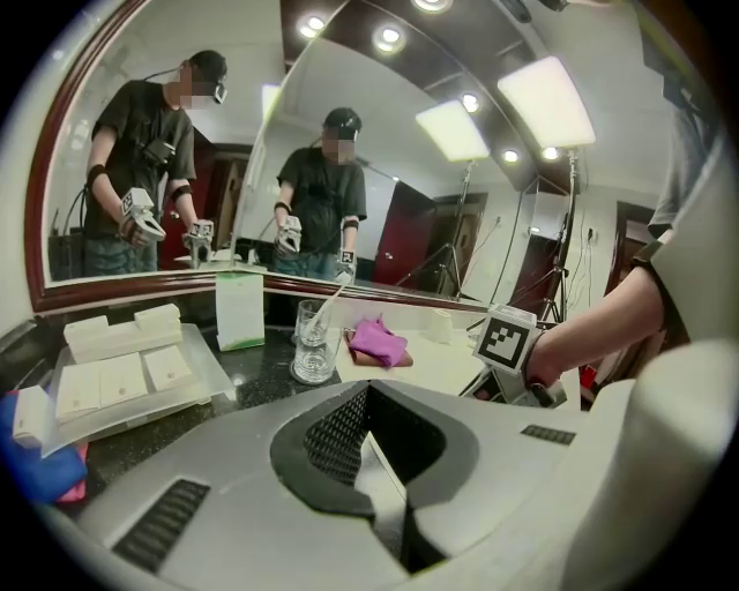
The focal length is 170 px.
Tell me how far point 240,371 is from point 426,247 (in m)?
2.32

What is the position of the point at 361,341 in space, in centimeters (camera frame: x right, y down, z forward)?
(-1.0, 11.4, 40.9)

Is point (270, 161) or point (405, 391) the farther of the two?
point (270, 161)

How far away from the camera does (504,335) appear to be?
181 millimetres

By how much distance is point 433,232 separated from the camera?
7.104 feet

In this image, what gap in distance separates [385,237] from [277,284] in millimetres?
1716

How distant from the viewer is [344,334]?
47.3cm

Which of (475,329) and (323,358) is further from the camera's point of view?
(475,329)

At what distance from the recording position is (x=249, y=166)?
276mm

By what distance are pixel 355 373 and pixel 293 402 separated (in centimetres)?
28.5

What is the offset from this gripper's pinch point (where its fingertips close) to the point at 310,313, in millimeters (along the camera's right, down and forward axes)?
(-123, -13, 237)

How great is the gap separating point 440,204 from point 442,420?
2552 millimetres

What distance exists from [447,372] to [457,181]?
7.611ft

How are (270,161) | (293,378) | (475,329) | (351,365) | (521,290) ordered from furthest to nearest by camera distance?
(270,161)
(521,290)
(475,329)
(351,365)
(293,378)

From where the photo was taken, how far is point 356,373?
1.110 ft

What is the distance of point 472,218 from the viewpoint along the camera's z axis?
1609mm

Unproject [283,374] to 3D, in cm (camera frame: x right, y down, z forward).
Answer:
(-14.8, 14.5, 27.8)

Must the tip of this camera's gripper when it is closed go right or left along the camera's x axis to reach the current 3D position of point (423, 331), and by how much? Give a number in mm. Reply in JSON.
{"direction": "right", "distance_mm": 213}

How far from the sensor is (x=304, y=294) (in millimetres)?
411

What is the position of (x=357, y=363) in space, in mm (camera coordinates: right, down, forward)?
(-19, 152, 364)

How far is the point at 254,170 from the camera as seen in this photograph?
3.259 feet

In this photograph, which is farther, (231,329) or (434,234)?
(434,234)

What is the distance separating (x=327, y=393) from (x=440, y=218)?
2.46 metres

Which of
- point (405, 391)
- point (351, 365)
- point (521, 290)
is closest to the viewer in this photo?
point (405, 391)

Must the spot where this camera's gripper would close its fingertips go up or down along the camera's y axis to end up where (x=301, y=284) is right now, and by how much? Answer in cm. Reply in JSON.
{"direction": "up", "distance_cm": 7.5}

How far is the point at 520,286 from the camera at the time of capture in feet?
3.41

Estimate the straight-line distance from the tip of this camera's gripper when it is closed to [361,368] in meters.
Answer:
0.27
